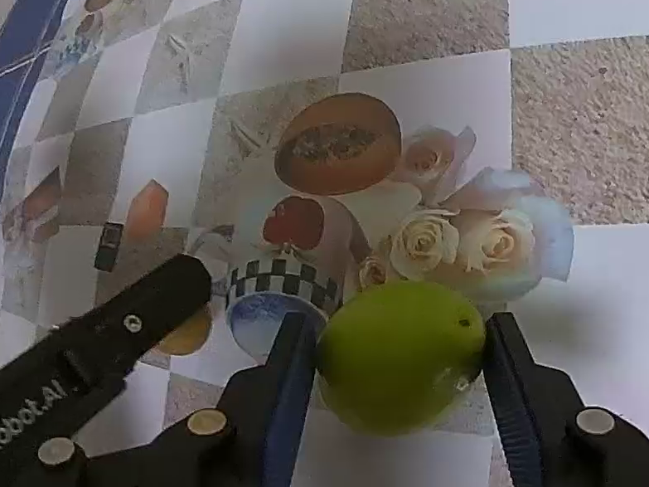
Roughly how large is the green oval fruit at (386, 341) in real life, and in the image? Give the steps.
Physical size ≈ 3.3 cm
Edges: (348, 303), (449, 404)
Apparent size = √((449 − 348)² + (404 − 303)²) = 143 px
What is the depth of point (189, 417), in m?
0.08
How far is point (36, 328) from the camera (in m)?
0.24
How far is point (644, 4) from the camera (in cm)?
14.8
